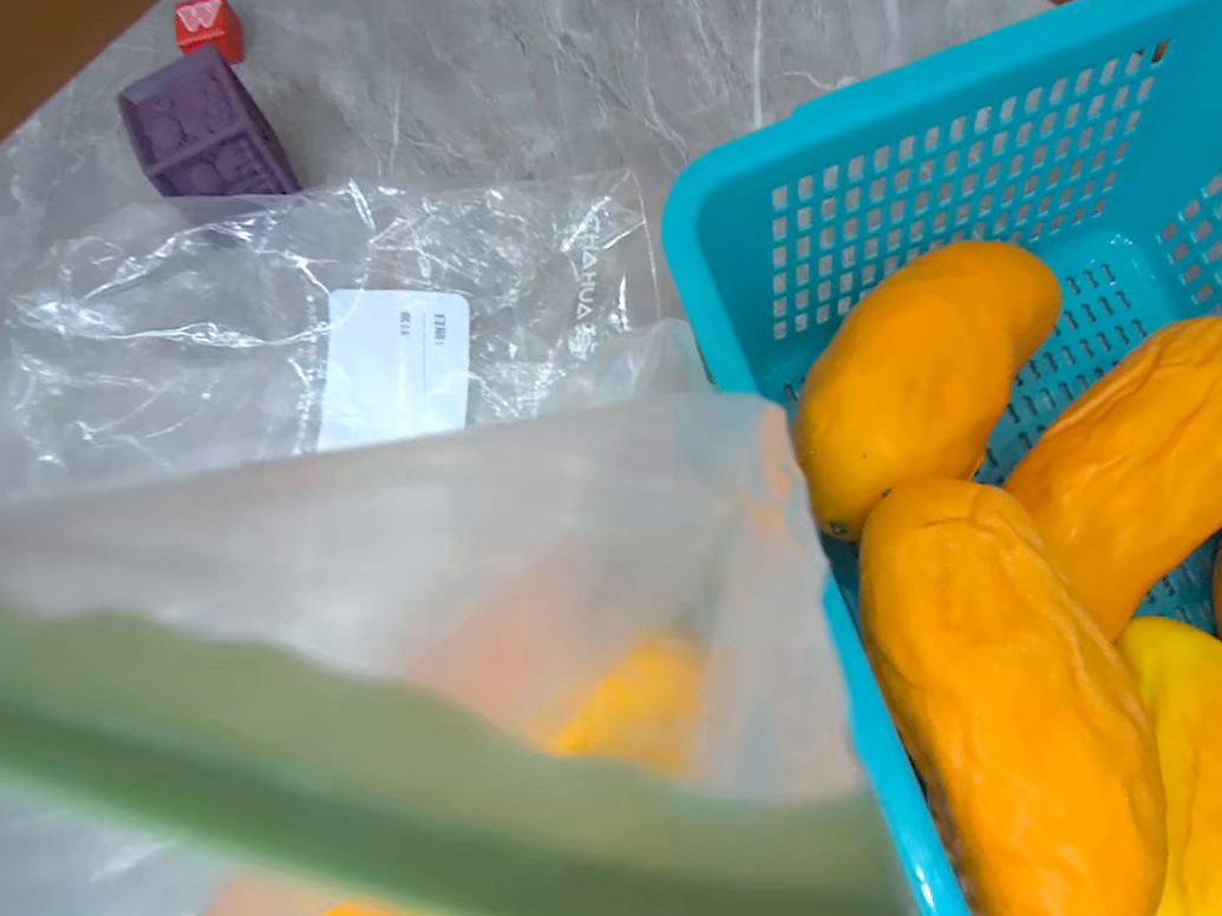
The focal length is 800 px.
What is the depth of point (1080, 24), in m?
0.292
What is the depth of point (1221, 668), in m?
0.292
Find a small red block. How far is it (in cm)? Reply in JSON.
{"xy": [202, 18], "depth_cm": 44.1}
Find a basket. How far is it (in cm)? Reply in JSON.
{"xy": [1194, 131], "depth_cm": 33.2}
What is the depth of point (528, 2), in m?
0.449
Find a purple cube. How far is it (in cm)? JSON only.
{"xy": [202, 136], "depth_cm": 38.1}
